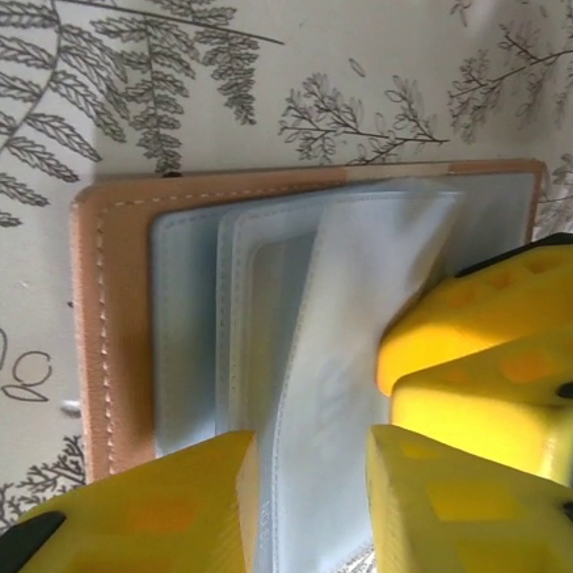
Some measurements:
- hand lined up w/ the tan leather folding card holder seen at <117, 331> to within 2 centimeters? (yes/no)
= no
